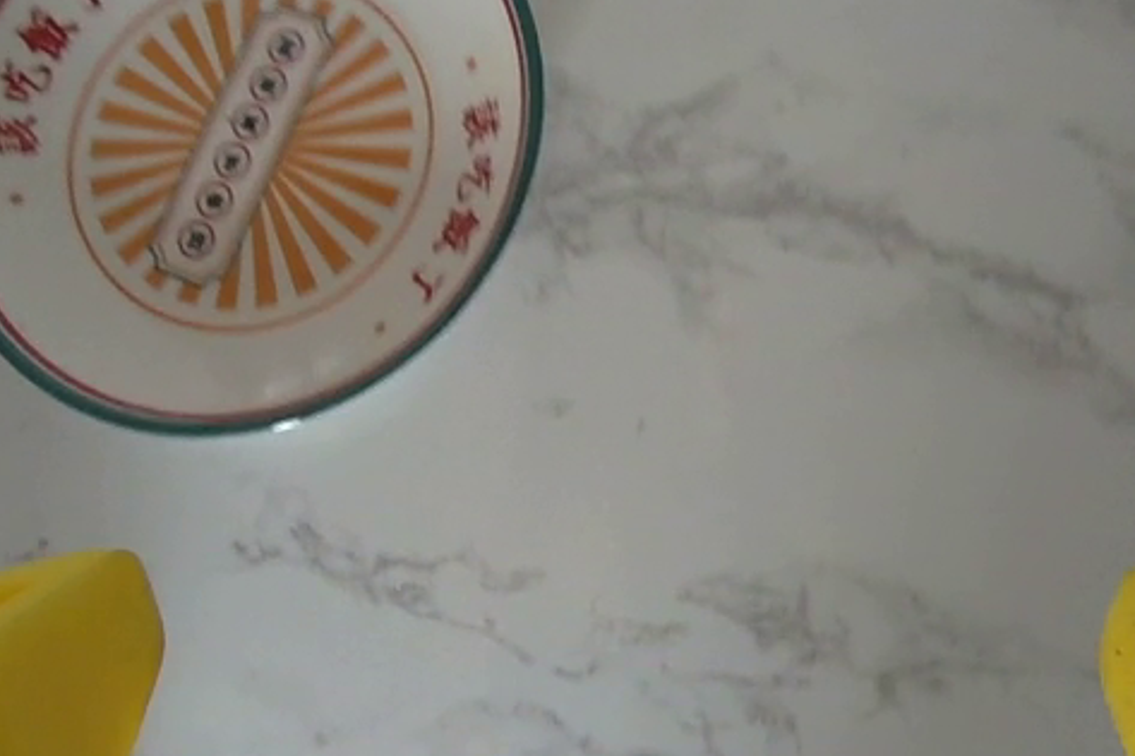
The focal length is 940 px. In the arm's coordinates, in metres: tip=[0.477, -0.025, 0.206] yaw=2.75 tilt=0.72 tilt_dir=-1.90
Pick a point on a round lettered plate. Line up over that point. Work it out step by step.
Round lettered plate: at (243, 94)
Where the gripper would land: (667, 546)
Gap right in the picture ≈ -0.142 m
Gap up in the picture ≈ 0.144 m
Picture right, in the arm's axes = (cos(yaw), sin(yaw)) = (cos(2.75), sin(2.75)) = (-0.924, 0.382)
Picture up, in the arm's axes = (-sin(yaw), cos(yaw)) = (-0.382, -0.924)
Move = gap right * picture right + gap up * picture up = -0.142 * (-0.924, 0.382) + 0.144 * (-0.382, -0.924) = (0.076, -0.187) m
New position = tip + move = (0.477, -0.025) + (0.076, -0.187) = (0.553, -0.212) m
Length of the move = sqrt(0.076^2 + (-0.187)^2) = 0.202 m
Lined up to begin with (within 0.02 m)? 0.202 >= 0.02, so no
